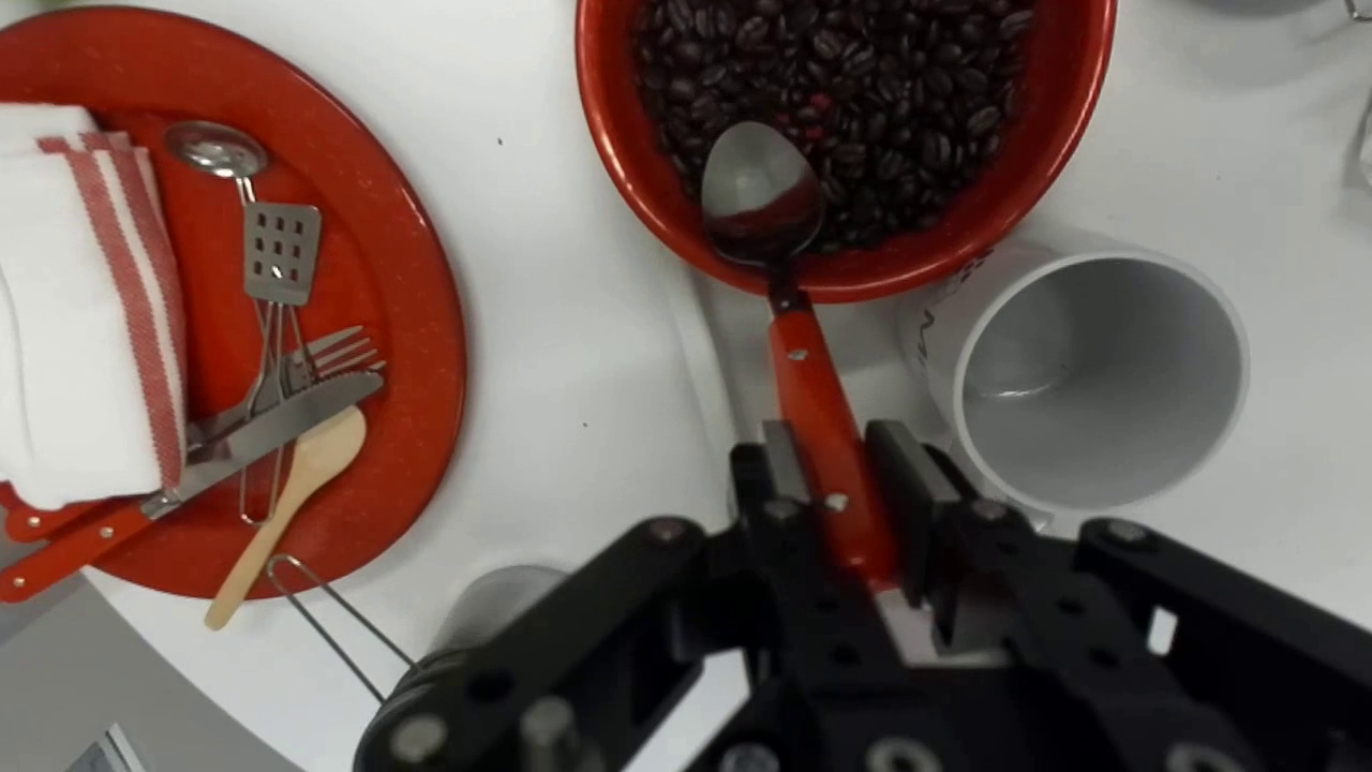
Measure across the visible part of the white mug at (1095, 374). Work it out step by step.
Physical size ≈ 8.8 cm
Endpoints: (1008, 239), (1168, 488)
Size in the image = sqrt((1168 - 1008)^2 + (488 - 239)^2) = 296 px
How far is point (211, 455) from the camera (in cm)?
35.1
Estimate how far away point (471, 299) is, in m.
0.34
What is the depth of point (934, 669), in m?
0.10
